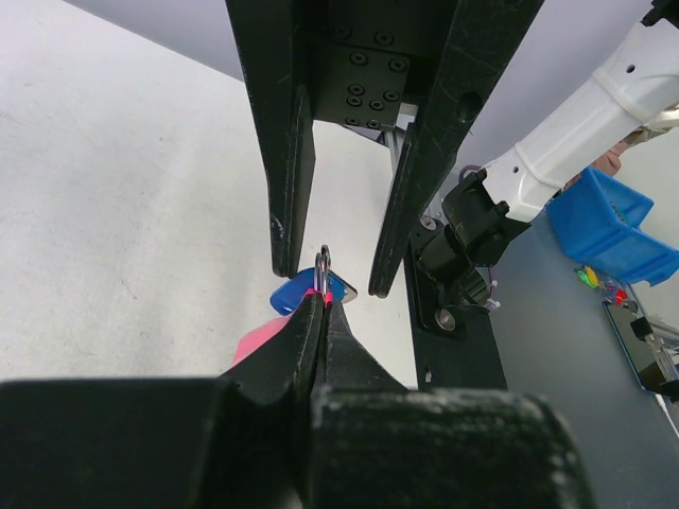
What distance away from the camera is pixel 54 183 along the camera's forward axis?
373mm

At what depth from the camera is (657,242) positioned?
28.09 inches

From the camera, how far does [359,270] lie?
19.42 inches

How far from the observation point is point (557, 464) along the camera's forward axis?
2.9 cm

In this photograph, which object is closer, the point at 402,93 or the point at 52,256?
the point at 402,93

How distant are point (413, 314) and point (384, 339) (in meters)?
0.06

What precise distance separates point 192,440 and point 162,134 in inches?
19.83

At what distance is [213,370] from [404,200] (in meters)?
0.25

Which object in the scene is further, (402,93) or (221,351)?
(221,351)

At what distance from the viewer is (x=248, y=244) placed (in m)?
0.44

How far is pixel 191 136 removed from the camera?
0.49 metres

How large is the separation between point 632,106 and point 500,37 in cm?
29.2

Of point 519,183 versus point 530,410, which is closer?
point 530,410

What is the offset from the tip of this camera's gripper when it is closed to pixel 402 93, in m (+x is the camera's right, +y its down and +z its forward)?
(0.030, -0.082, 0.012)

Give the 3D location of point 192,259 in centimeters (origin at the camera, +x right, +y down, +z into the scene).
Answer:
(-13.8, 0.0, 39.7)

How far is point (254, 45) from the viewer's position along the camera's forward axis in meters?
0.12

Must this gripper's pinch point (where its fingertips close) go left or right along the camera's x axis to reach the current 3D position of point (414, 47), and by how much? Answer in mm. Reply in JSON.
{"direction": "right", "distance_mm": 31}

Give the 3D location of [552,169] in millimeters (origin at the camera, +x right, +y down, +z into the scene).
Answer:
(197, -83, 380)

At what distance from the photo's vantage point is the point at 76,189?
0.38 metres

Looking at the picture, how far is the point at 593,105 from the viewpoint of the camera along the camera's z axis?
34.0 cm

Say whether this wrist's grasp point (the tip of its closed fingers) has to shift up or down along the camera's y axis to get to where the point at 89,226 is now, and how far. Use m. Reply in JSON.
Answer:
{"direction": "up", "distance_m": 0.046}

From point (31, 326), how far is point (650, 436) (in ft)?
2.44

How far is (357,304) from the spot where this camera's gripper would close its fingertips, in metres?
0.32

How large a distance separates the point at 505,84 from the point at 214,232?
52.4cm

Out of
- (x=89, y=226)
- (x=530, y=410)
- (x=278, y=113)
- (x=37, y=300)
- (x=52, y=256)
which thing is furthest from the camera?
(x=89, y=226)

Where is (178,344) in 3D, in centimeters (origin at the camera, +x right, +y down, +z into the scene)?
(-13.1, 7.0, 34.3)

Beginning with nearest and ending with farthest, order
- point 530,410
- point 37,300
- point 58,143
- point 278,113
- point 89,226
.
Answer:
point 530,410 < point 278,113 < point 37,300 < point 89,226 < point 58,143
